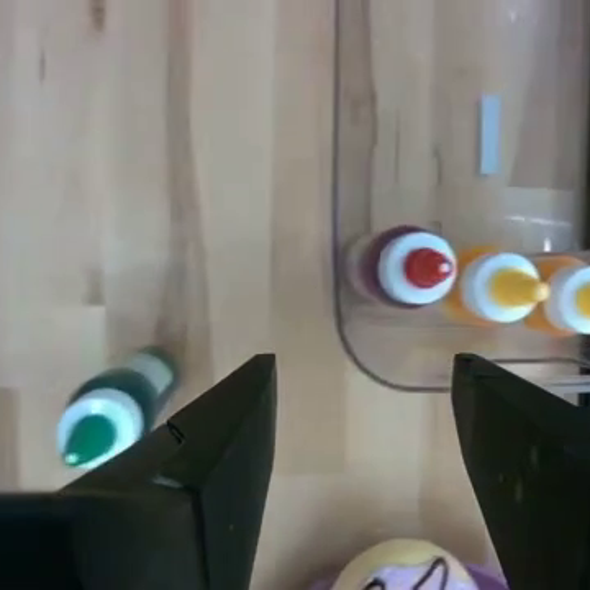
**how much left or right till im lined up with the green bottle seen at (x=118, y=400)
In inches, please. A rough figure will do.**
Left 3 in.

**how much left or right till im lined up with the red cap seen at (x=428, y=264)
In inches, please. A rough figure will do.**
Right 1 in.

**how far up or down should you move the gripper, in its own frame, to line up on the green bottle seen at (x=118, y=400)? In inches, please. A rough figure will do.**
Down 2 in.

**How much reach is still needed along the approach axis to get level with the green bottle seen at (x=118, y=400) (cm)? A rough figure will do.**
Approximately 8 cm.

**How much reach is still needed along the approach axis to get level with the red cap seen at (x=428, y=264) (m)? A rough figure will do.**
Approximately 0.09 m.

